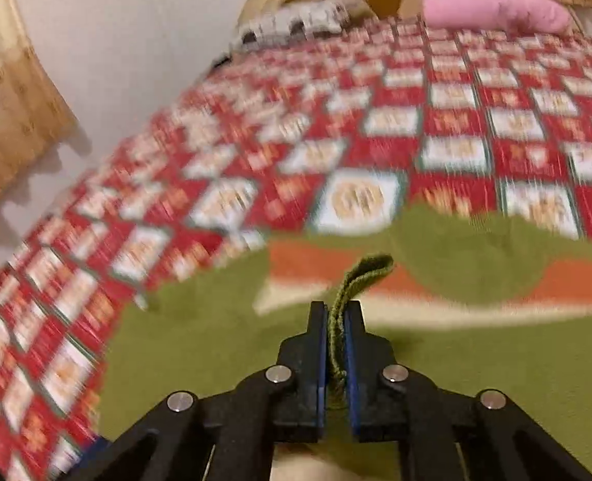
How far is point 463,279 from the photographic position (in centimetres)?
21.6

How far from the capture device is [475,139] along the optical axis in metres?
0.34

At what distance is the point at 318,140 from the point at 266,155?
3.05 inches

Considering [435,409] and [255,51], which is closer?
[435,409]

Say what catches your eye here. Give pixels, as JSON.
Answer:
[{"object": "green sweater", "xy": [431, 369]}]

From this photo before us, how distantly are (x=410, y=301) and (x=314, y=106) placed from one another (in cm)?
42.8

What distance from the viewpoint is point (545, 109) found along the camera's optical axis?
33.5cm

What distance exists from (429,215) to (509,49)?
0.63 meters

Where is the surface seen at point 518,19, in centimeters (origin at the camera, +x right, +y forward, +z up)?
(63.5, 59.1, 65.3)

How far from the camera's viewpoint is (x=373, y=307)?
0.23 m

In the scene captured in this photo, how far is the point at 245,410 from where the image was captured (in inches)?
2.72

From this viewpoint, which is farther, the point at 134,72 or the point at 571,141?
the point at 134,72

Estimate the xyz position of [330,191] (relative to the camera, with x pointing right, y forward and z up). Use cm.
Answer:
(3.8, 34.3, 5.3)

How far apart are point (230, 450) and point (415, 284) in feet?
0.66

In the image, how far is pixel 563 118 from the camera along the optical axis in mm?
310

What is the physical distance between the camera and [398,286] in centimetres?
23.2

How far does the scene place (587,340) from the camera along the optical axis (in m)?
0.14

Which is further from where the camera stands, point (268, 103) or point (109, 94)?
point (109, 94)
